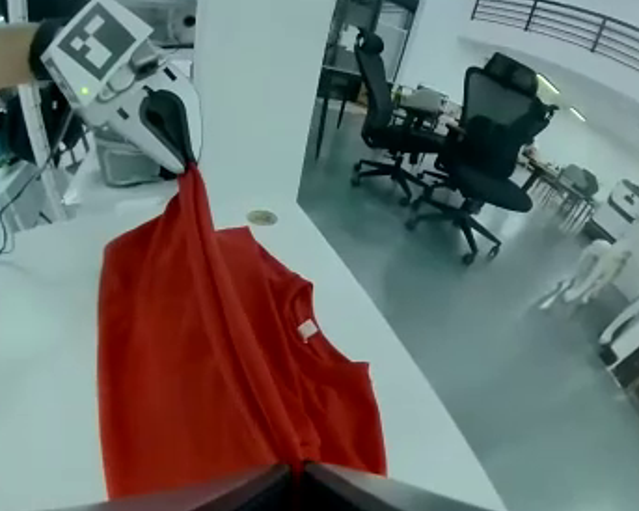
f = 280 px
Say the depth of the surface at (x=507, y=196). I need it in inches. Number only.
55.0
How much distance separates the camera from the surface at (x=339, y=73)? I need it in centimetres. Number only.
230.4
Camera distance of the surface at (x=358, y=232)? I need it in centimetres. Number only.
165.3
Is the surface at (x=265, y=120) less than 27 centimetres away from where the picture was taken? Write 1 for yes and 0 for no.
0
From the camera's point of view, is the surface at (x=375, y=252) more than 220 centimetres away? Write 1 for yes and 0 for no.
0
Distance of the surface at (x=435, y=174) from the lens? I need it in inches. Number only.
96.3
